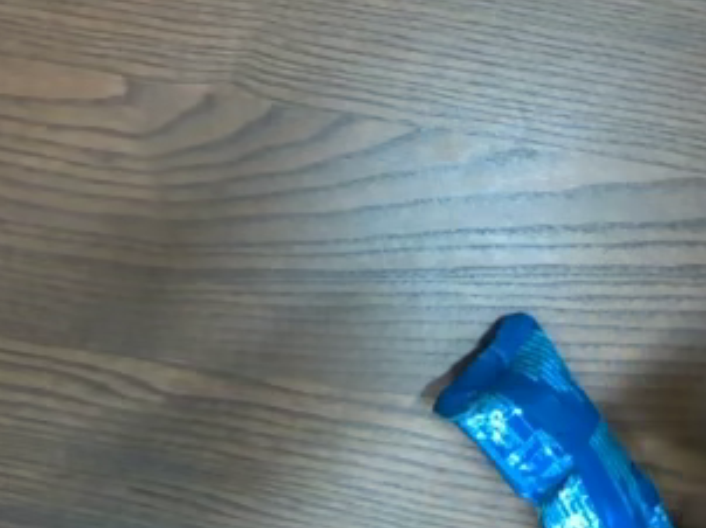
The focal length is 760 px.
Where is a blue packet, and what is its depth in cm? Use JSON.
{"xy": [520, 405], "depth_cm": 31.2}
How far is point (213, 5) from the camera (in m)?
0.34
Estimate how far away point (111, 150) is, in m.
0.34
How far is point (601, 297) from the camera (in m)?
0.35
